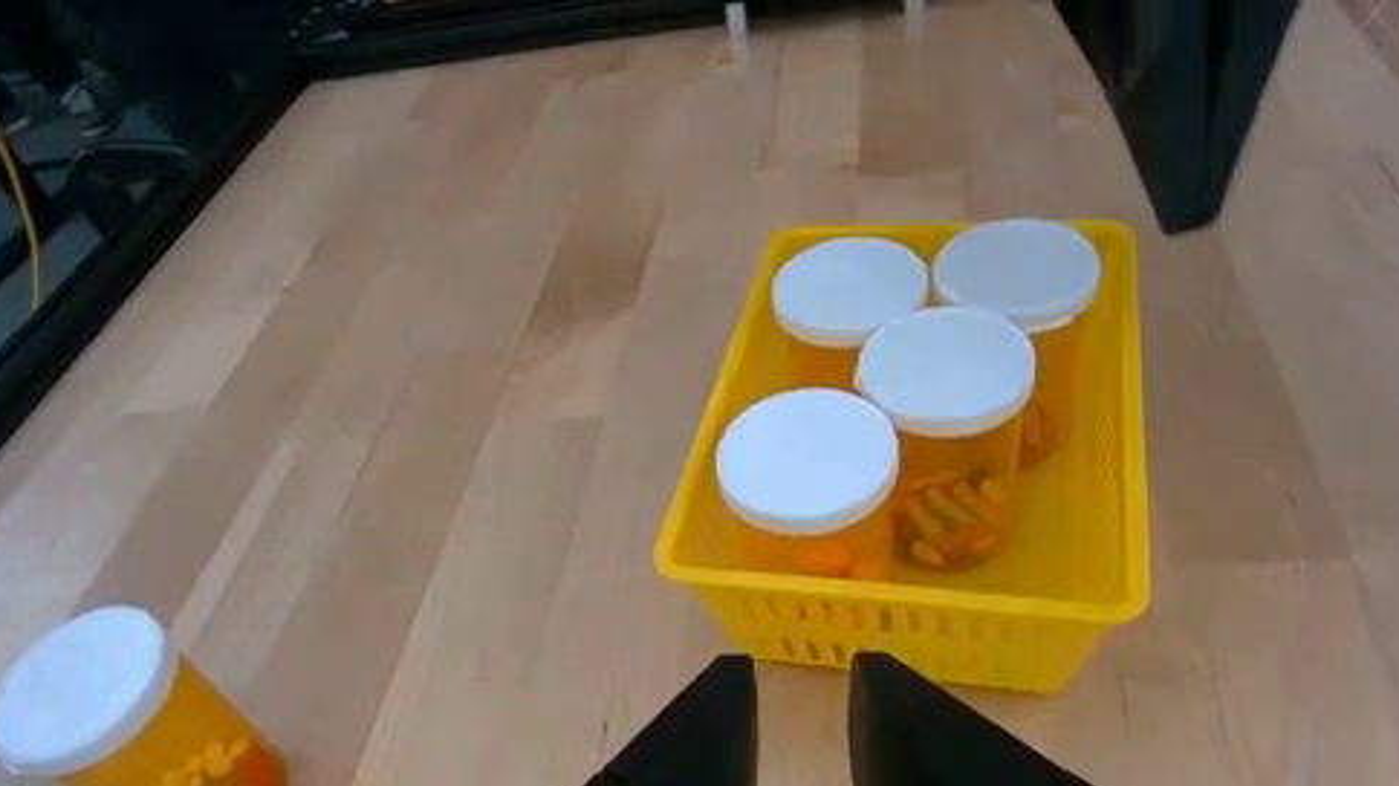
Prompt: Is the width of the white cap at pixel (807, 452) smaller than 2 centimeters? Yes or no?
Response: no

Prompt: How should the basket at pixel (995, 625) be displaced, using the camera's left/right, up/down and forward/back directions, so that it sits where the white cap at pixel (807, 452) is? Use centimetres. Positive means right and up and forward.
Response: (-4.0, 4.0, 1.9)

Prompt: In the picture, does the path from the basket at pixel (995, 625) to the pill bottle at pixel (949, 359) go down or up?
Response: up

